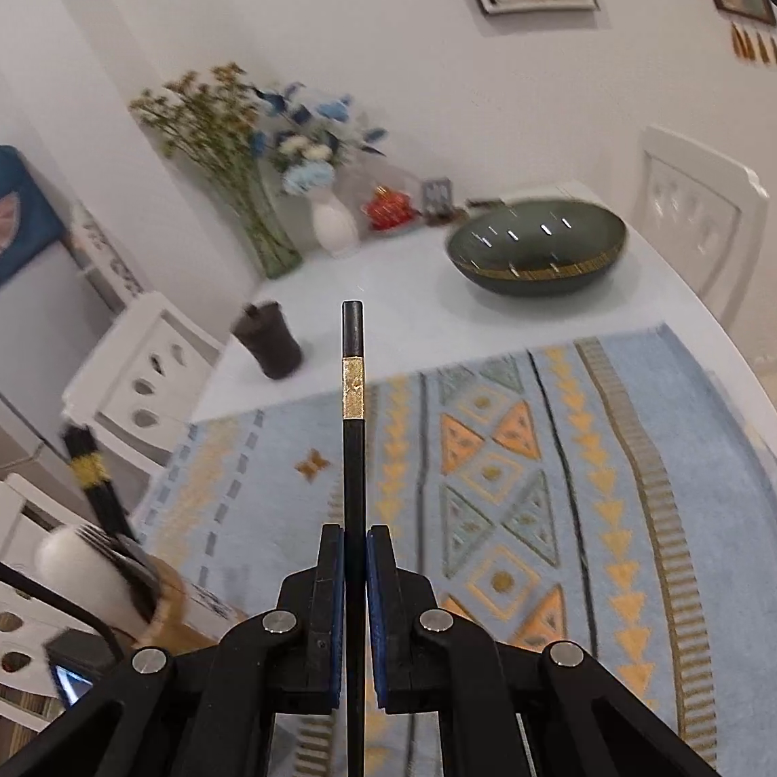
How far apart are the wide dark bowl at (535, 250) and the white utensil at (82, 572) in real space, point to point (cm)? 65.3 cm
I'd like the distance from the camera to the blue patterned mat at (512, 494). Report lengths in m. 0.328 m
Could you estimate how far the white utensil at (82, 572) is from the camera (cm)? 24.7 cm
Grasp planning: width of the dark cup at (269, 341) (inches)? 2.5 in
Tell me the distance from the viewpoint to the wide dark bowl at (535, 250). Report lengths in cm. 52.2 cm
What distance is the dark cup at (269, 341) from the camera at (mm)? 562 mm
